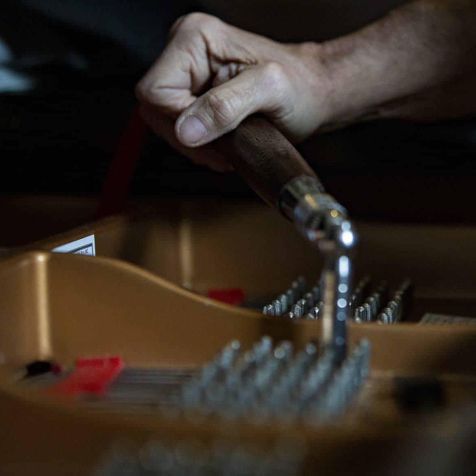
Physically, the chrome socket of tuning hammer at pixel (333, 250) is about 0.086 meters in length.
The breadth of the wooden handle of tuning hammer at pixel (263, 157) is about 0.032 meters.
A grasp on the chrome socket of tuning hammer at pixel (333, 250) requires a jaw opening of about 0.017 meters.
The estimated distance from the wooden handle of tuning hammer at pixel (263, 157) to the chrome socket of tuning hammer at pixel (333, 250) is 0.115 meters.
